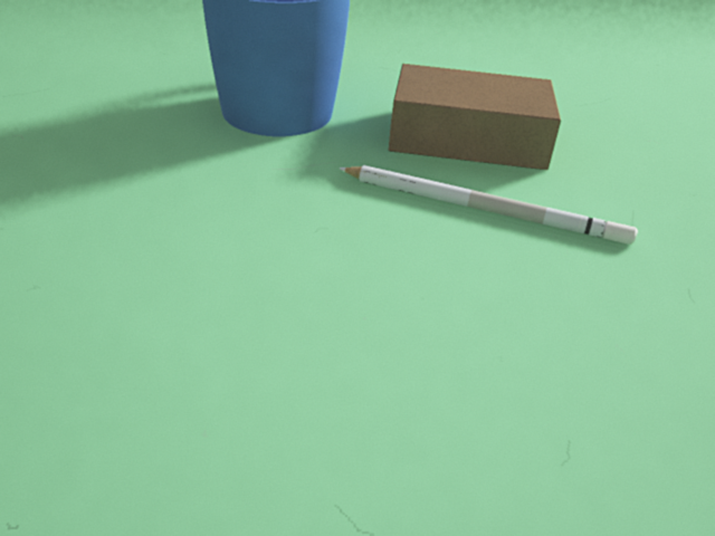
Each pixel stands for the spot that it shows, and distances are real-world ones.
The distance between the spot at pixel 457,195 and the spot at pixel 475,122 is 5.1 centimeters.
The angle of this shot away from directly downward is 53°.
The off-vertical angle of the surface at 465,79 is 90°.
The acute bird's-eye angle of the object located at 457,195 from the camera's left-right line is 20°.
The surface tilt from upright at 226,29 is 3°.
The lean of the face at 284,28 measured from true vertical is 3°.
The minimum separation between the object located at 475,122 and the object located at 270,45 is 3.3 centimeters.
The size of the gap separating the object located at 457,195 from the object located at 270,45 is 4.8 centimeters.
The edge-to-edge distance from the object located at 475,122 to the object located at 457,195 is 3.2 centimeters.
